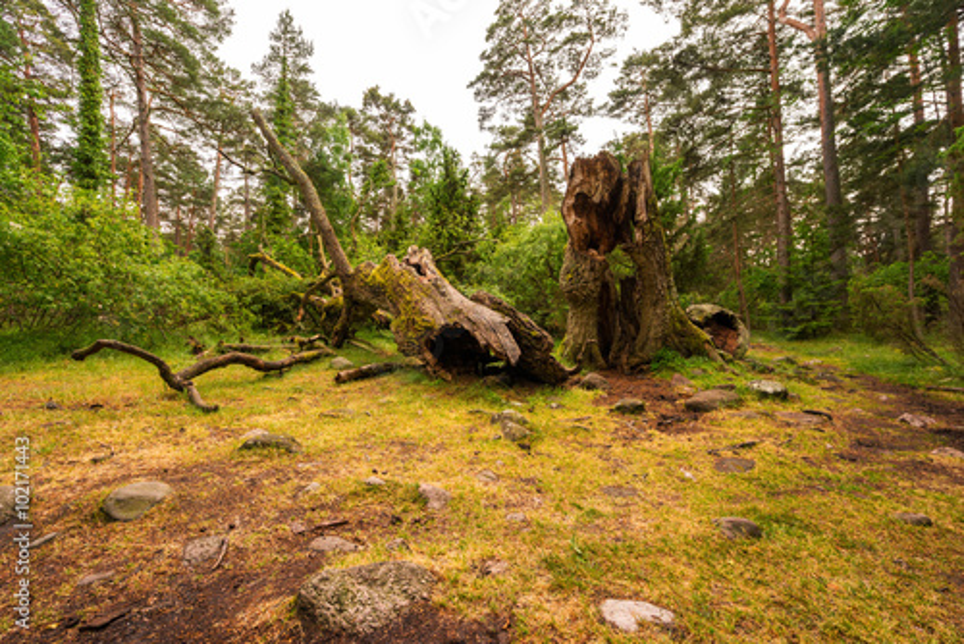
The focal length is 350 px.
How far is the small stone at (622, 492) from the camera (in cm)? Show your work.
Opposite edges: (602, 490), (637, 492)
True size ≈ 24.8 cm
Size in the image = √((637 - 602)² + (492 - 490)²) = 35 px
Depth = focal length × true size / size in the image = 350 × 24.8 / 35 = 248.0 cm
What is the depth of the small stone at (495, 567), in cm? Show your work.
Opposite edges: (478, 568), (508, 567)
True size ≈ 13.9 cm
Size in the image = √((508 - 478)² + (568 - 567)²) = 30 px
Depth = focal length × true size / size in the image = 350 × 13.9 / 30 = 162.2 cm
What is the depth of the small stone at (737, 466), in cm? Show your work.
Opposite edges: (714, 465), (755, 465)
True size ≈ 33.7 cm
Size in the image = 755 - 714 = 41 px
Depth = focal length × true size / size in the image = 350 × 33.7 / 41 = 287.7 cm
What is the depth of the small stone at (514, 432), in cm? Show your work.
Opposite edges: (500, 423), (531, 434)
True size ≈ 33.4 cm
Size in the image = √((531 - 500)² + (434 - 423)²) = 33 px
Depth = focal length × true size / size in the image = 350 × 33.4 / 33 = 354.2 cm
